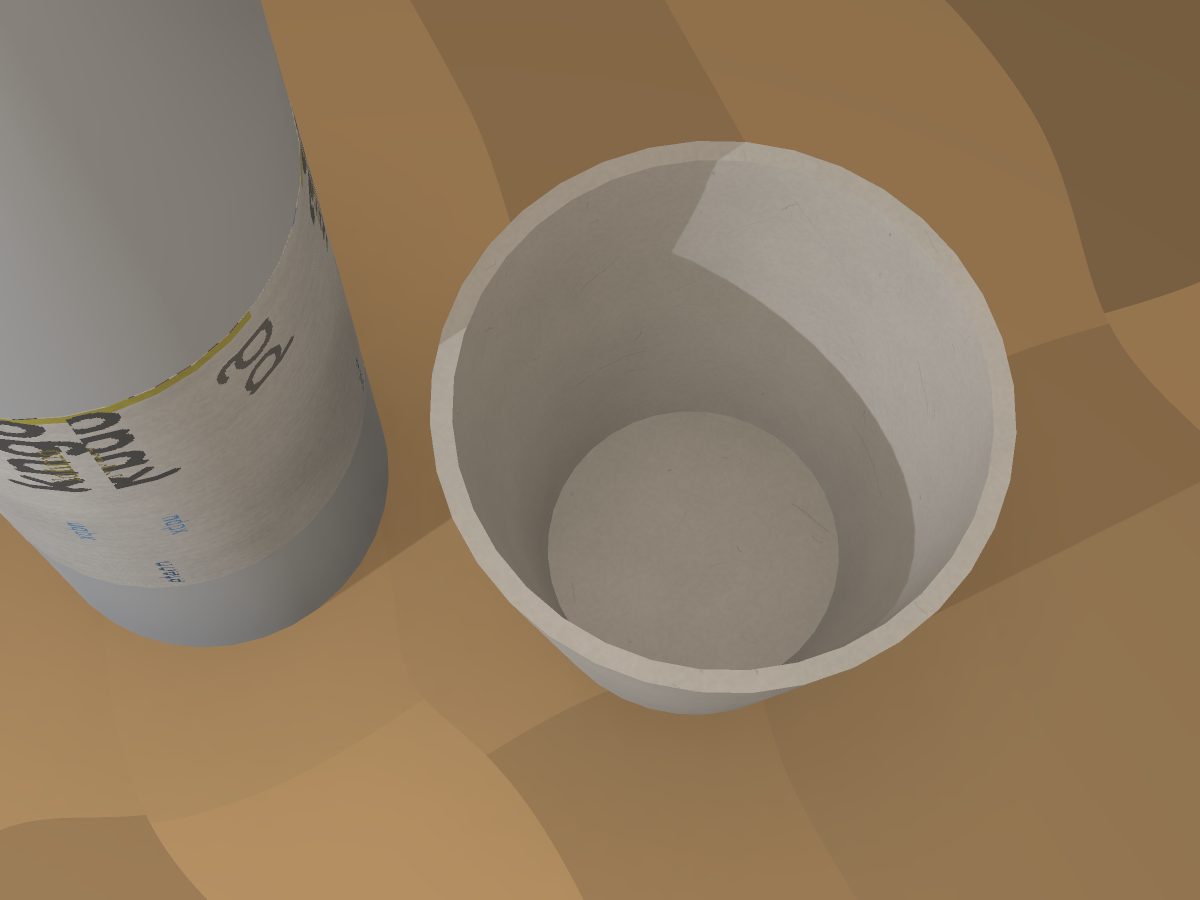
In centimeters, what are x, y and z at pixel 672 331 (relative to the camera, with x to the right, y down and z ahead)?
(1.2, -1.9, 31.7)

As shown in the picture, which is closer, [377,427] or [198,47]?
[198,47]

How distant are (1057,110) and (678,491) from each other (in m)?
0.10

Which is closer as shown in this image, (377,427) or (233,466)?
(233,466)

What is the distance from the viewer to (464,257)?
354 mm

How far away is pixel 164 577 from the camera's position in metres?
0.29

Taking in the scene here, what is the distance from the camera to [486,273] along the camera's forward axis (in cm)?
27.1

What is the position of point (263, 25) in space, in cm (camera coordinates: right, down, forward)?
(-3.6, -4.5, 21.1)

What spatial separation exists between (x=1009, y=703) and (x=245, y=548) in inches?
5.13

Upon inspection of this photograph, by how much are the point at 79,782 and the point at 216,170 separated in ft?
0.51

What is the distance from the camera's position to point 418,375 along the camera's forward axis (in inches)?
13.66

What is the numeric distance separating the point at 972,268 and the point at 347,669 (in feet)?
0.43

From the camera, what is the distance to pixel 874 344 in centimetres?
29.8

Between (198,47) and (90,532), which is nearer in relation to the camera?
(198,47)

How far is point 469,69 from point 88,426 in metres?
0.16

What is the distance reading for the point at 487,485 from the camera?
283 mm

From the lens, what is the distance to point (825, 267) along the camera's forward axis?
0.29 metres

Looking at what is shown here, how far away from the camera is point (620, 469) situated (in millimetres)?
338

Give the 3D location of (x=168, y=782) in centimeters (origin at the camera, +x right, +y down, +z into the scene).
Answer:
(-7.1, 5.4, 32.4)

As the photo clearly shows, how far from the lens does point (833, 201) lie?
0.915 ft

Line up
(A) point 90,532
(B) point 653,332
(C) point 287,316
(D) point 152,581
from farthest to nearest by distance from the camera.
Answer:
(B) point 653,332, (D) point 152,581, (A) point 90,532, (C) point 287,316

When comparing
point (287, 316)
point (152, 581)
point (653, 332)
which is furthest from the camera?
point (653, 332)

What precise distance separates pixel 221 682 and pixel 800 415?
0.348 feet
